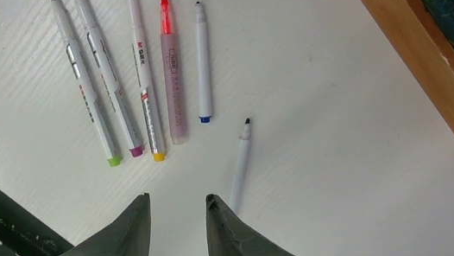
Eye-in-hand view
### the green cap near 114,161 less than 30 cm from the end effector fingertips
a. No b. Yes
b

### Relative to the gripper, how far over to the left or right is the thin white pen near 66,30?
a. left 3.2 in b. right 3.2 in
a

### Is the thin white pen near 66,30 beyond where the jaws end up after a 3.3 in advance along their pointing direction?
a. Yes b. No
a

